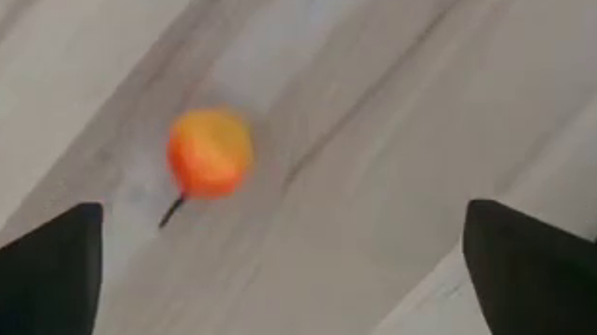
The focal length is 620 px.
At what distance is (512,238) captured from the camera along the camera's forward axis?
9.7 cm

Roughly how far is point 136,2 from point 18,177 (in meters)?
0.079

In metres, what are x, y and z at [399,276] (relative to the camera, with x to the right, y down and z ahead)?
(0.039, 0.043, 0.256)

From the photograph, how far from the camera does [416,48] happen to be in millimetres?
230

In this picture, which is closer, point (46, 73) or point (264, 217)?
point (46, 73)

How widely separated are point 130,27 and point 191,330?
122mm

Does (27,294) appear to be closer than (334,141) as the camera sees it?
Yes

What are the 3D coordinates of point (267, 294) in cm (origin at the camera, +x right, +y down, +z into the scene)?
(-1.3, 5.0, 25.0)

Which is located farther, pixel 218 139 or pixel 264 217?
pixel 264 217

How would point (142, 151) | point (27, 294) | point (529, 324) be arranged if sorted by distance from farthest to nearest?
point (142, 151) > point (529, 324) > point (27, 294)

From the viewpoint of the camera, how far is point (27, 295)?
0.241 ft

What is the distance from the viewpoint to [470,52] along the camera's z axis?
0.765ft

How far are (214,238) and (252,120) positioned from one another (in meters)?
0.049

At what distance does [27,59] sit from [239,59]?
0.249ft

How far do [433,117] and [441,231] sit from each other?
0.152 feet

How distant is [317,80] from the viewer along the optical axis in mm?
227

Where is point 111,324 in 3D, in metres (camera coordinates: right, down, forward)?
(-0.074, 0.062, 0.243)

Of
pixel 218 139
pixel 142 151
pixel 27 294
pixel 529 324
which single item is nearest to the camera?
pixel 27 294

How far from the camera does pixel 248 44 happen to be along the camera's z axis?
0.219m

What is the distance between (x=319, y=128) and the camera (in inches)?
9.17

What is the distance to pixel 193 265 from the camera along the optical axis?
0.241 metres

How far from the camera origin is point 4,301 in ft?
0.224
